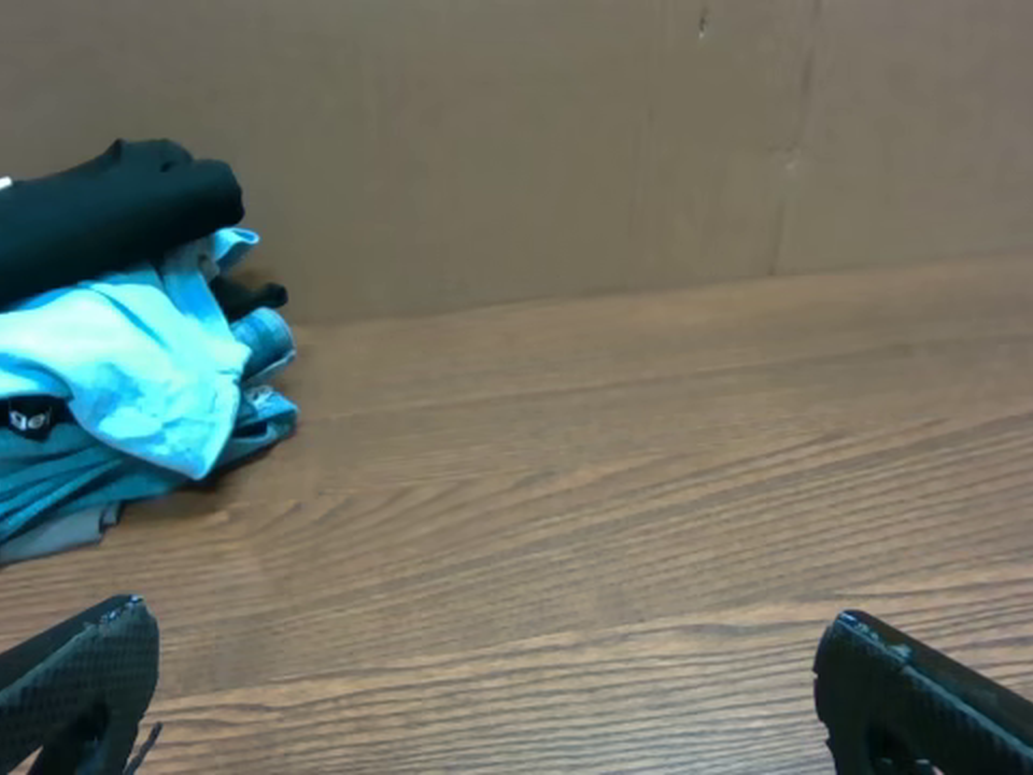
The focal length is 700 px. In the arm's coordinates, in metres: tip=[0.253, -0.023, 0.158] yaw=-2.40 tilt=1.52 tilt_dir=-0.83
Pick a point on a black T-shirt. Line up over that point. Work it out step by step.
Black T-shirt: pixel (7, 237)
Where the gripper would land: below the image
Offset right in the image ≈ -0.248 m
Offset up in the image ≈ 0.277 m
Image right, in the arm's axes = (cos(yaw), sin(yaw)) = (cos(-2.40), sin(-2.40)) = (-0.737, -0.675)
Image up, in the arm's axes = (-sin(yaw), cos(yaw)) = (0.675, -0.737)
Move = offset right × image right + offset up × image up = -0.248 × (-0.737, -0.675) + 0.277 × (0.675, -0.737) = (0.370, -0.037) m
Goal = tip + move = (0.253, -0.023) + (0.370, -0.037) = (0.623, -0.060) m
Distance to move = √(0.370² + (-0.037)²) = 0.372 m
Lined up already (within 0.02 m)? 0.372 ≥ 0.02, so no
